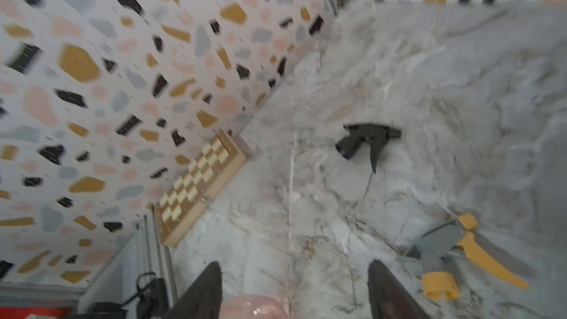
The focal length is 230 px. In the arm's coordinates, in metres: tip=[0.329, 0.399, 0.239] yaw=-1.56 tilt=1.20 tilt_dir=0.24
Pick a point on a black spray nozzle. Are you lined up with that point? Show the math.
Black spray nozzle: at (368, 137)
Spot straight below the gripper: (401, 314)
Error right in the image ≈ 0.010 m, after correcting for the viewing angle (in raw pixels, the point is left of the landing spot)
Error up in the image ≈ 0.206 m
Image right, in the arm's axes = (cos(yaw), sin(yaw)) = (cos(-1.56), sin(-1.56)) = (0.011, -1.000)
Image up, in the arm's axes = (-sin(yaw), cos(yaw)) = (1.000, 0.011)
Move = error right × image right + error up × image up = 0.010 × (0.011, -1.000) + 0.206 × (1.000, 0.011) = (0.206, -0.008) m
New position = tip + move = (0.329, 0.399) + (0.206, -0.008) = (0.535, 0.391) m
Length of the move = √(0.206² + (-0.008)²) = 0.206 m
Lined up (within 0.02 m)? 0.206 ≥ 0.02, so no
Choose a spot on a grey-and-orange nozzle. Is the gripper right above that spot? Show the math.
Grey-and-orange nozzle: at (440, 240)
Spot straight below the gripper: (401, 314)
Error right in the image ≈ 0.058 m
Error up in the image ≈ 0.058 m
Image right, in the arm's axes = (cos(yaw), sin(yaw)) = (cos(-1.56), sin(-1.56)) = (0.011, -1.000)
Image up, in the arm's axes = (-sin(yaw), cos(yaw)) = (1.000, 0.011)
Move = error right × image right + error up × image up = 0.058 × (0.011, -1.000) + 0.058 × (1.000, 0.011) = (0.059, -0.057) m
New position = tip + move = (0.329, 0.399) + (0.059, -0.057) = (0.388, 0.342) m
Length of the move = √(0.059² + (-0.057)²) = 0.082 m
Lined up (within 0.02 m)? 0.082 ≥ 0.02, so no
